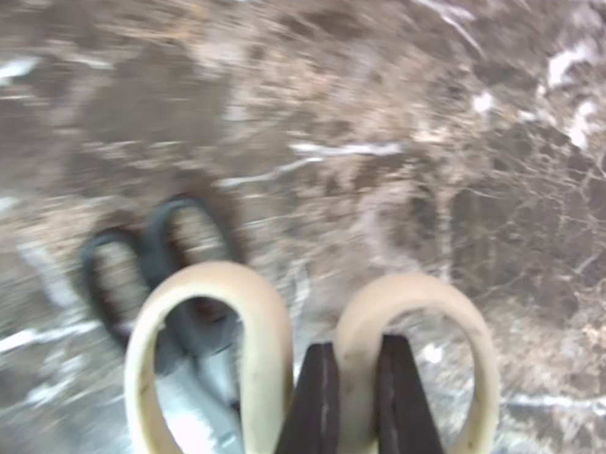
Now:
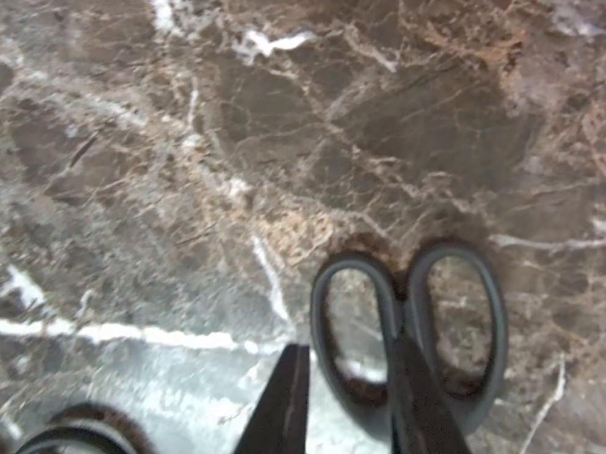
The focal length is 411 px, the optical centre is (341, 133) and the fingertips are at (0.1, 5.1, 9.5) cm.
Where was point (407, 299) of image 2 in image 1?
[153, 253]
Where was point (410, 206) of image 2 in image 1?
[148, 177]
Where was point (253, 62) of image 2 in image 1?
out of view
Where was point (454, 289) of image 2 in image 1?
[198, 236]
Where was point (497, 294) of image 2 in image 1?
[228, 229]
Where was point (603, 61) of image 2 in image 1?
[269, 14]
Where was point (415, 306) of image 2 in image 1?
[161, 258]
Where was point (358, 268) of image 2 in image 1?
[114, 242]
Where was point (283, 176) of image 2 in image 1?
[39, 183]
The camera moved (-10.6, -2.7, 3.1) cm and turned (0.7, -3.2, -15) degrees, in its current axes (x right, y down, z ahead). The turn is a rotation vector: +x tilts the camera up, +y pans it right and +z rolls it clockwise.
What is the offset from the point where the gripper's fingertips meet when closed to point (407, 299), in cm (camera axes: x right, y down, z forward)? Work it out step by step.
Match in image 1: (153, 253)
Lens distortion: small
Without the rotation = (153, 253) rotated by (-0.7, 3.2, 15) degrees = (155, 207)
Parallax in x = 155 - 407 = -252 px
Pixels from centre = 155 - 341 = -186 px
Depth = (focal length * move right - pixels from centre * move ahead) / parallax = (411 * (-10.6) - (-186) * 3.1) / (-252) = (-4356.6 - (-576.6)) / (-252) = -3780 / (-252) = 15.0 cm
Right of the camera ~ 2.4 cm
Down from the camera ~ 5.6 cm
From the fingertips = (right, down, depth) - fingertips = (2.4, 5.6, 15.0) - (0.1, 5.1, 9.5) = (2.3, 0.5, 5.5) cm
Would closing now pinch that exact spot? no
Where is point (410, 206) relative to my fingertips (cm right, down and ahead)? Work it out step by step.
Match in image 1: (148, 177)
Lens distortion: small
Without the rotation = (148, 177) rotated by (-0.7, 3.2, 15) degrees = (170, 134)
Parallax in x = 170 - 410 = -240 px
Pixels from centre = 170 - 341 = -171 px
Depth = (focal length * move right - pixels from centre * move ahead) / parallax = (411 * (-10.6) - (-171) * 3.1) / (-240) = (-4356.6 - (-530.1)) / (-240) = -3826.5 / (-240) = 15.9 cm
Right of the camera ~ 2.7 cm
Down from the camera ~ 2.6 cm
From the fingertips = (right, down, depth) - fingertips = (2.7, 2.6, 15.9) - (0.1, 5.1, 9.5) = (2.6, -2.5, 6.4) cm
Would closing now pinch that exact spot? no
